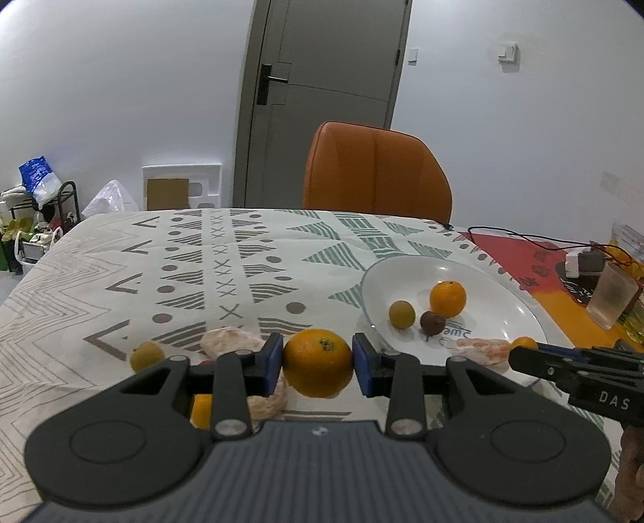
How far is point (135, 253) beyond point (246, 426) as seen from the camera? The gap is 26.6 centimetres.
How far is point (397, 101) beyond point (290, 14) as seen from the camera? The gap is 39.2 centimetres.
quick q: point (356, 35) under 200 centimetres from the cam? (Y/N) Y
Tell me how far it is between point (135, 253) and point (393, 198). I get 70.5 centimetres.
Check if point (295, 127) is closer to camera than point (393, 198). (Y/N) N
